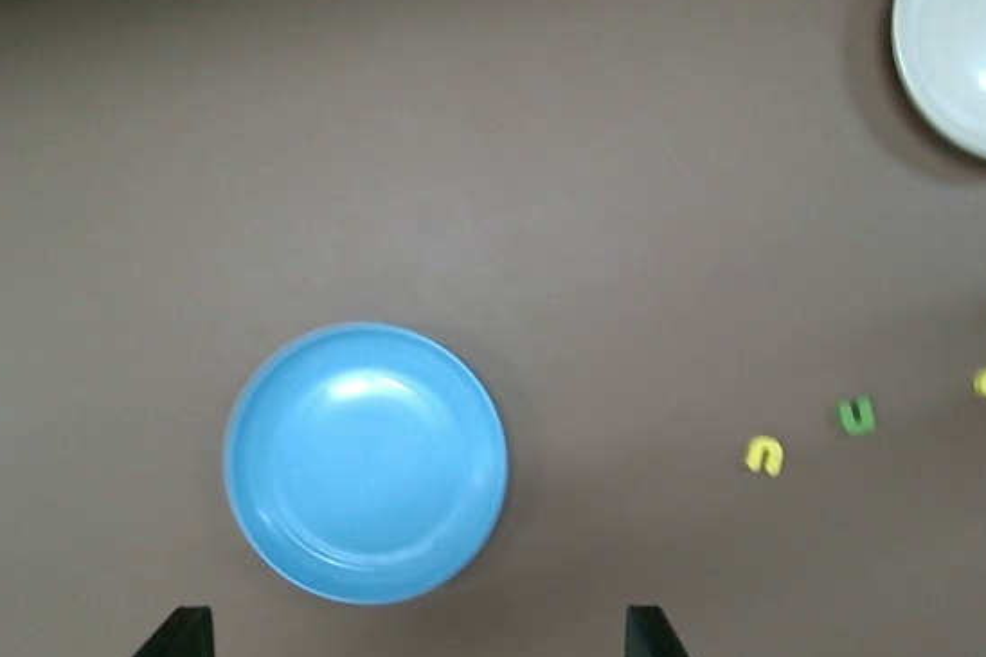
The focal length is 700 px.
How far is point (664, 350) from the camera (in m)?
0.51
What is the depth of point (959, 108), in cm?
50.7
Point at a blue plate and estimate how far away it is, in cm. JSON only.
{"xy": [366, 452], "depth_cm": 50.8}
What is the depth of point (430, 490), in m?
0.51
